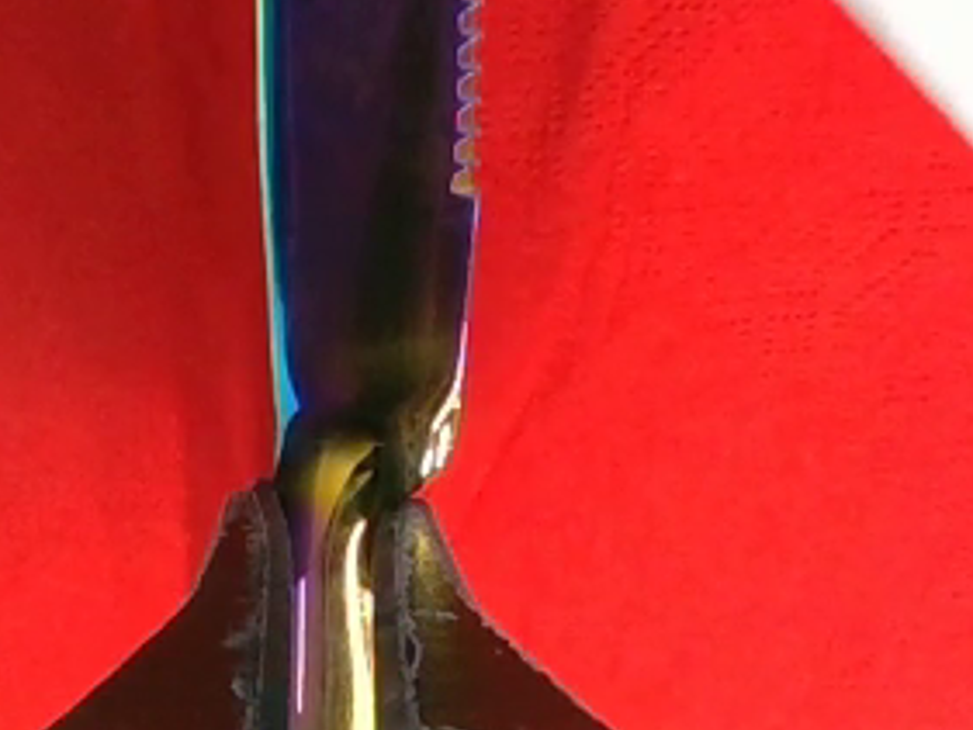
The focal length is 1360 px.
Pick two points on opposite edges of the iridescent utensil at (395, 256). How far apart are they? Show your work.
Real size ≈ 1.9 cm
Opposite edges: (271, 256), (469, 256)
Size in the image = 469 − 271 = 198 px
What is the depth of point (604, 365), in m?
0.17
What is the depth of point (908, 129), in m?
0.16
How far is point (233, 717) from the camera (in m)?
0.09
